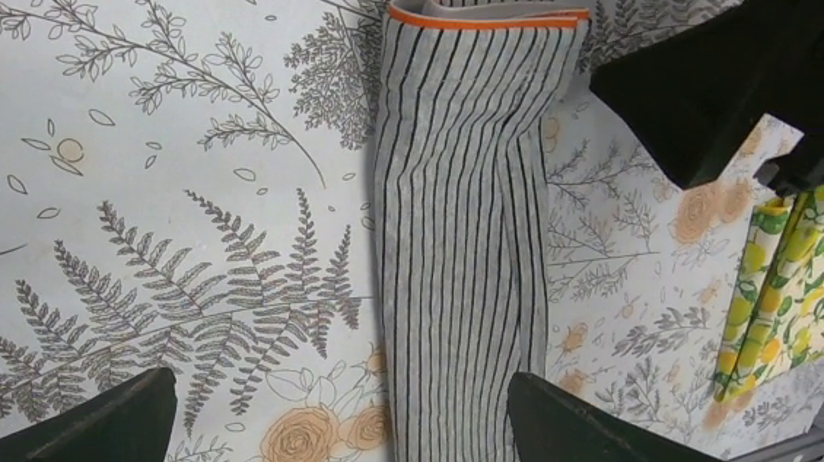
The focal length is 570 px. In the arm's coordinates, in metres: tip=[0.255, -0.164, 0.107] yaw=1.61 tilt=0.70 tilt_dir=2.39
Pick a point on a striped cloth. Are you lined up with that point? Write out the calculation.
Striped cloth: pixel (482, 53)
Where the gripper would land if lowered vertically: (221, 280)
Offset right in the picture: about 0.091 m
Offset up in the picture: about 0.080 m
Picture right, in the arm's axes = (cos(yaw), sin(yaw)) = (cos(1.61), sin(1.61)) = (-0.039, 0.999)
Picture up, in the arm's axes = (-sin(yaw), cos(yaw)) = (-0.999, -0.039)
Move = offset right * picture right + offset up * picture up = 0.091 * (-0.039, 0.999) + 0.080 * (-0.999, -0.039) = (-0.083, 0.088) m
Target = tip + move = (0.255, -0.164) + (-0.083, 0.088) = (0.172, -0.076) m
Length of the move = sqrt((-0.083)^2 + 0.088^2) = 0.121 m
Lined up (within 0.02 m)? 0.121 >= 0.02, so no
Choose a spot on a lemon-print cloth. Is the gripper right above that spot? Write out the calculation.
Lemon-print cloth: pixel (773, 331)
Where the gripper would land if lowered vertically: (221, 280)
Offset right in the picture: about 0.426 m
Offset up in the picture: about -0.112 m
Picture right, in the arm's axes = (cos(yaw), sin(yaw)) = (cos(1.61), sin(1.61)) = (-0.039, 0.999)
Picture up, in the arm's axes = (-sin(yaw), cos(yaw)) = (-0.999, -0.039)
Move = offset right * picture right + offset up * picture up = 0.426 * (-0.039, 0.999) + (-0.112) * (-0.999, -0.039) = (0.095, 0.430) m
Target = tip + move = (0.255, -0.164) + (0.095, 0.430) = (0.350, 0.266) m
Length of the move = sqrt(0.095^2 + 0.430^2) = 0.440 m
Lined up (within 0.02 m)? 0.440 >= 0.02, so no
